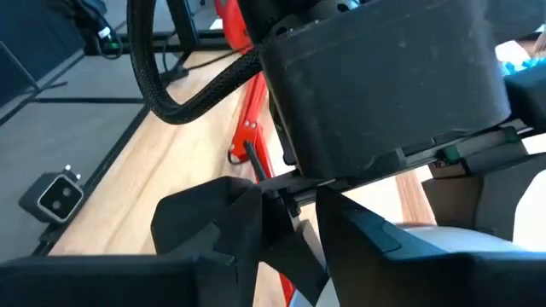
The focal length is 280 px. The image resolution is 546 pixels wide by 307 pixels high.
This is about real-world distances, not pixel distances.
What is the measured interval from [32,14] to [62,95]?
75.3cm

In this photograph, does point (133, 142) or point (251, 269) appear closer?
point (251, 269)

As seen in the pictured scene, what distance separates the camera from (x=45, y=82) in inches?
81.31

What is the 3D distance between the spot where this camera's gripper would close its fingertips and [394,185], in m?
0.24

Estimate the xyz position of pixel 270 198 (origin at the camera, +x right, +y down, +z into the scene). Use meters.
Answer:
(-0.001, 0.017, 0.108)

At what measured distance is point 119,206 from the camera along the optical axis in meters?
0.33

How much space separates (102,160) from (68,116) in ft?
5.62

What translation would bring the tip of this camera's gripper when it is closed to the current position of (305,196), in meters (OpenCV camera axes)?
(0.004, 0.000, 0.011)

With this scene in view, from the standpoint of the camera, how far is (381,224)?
7.3 cm

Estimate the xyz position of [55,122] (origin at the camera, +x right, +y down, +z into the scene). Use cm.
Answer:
(-135.4, -19.6, 170.1)

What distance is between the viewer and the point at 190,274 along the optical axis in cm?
3.4

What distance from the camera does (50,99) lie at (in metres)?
1.88

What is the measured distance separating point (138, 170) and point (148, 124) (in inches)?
3.93

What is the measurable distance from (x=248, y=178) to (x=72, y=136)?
1.67 m

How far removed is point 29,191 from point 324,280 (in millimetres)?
344

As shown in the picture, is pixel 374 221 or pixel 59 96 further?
pixel 59 96

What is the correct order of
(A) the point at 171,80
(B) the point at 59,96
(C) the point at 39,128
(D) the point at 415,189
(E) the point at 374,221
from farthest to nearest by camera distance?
1. (B) the point at 59,96
2. (C) the point at 39,128
3. (A) the point at 171,80
4. (D) the point at 415,189
5. (E) the point at 374,221

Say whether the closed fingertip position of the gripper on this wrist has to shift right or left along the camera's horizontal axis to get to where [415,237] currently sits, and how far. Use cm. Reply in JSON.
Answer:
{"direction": "right", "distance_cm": 2.4}

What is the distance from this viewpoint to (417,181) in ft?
1.01

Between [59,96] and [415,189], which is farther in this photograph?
[59,96]

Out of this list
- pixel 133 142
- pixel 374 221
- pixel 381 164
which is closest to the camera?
pixel 374 221

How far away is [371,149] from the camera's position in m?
0.06

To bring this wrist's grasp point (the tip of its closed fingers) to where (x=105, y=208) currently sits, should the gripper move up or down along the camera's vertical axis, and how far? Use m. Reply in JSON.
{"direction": "down", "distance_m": 0.047}

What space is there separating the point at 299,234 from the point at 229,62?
0.50 meters

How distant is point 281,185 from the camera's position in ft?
0.37

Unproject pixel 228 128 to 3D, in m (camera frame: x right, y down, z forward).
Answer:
(-0.066, -0.038, 0.407)

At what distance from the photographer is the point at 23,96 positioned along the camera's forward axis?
6.430 feet
